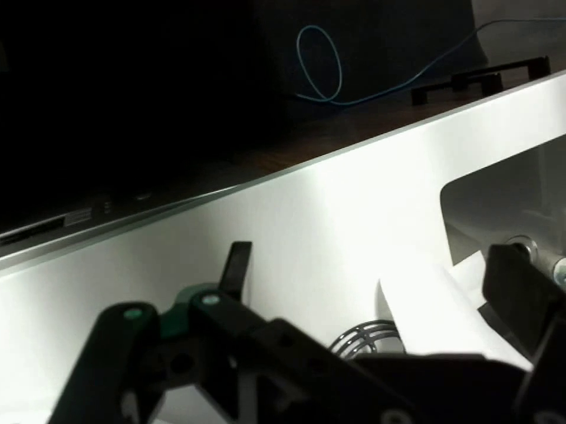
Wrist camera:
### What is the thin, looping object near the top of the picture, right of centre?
A thin blue cable

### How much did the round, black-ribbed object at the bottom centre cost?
The photo can't tell

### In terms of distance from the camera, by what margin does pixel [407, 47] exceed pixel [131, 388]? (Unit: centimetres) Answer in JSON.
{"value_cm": 136.2}

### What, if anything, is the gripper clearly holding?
The gripper doesn't appear to be holding anything.

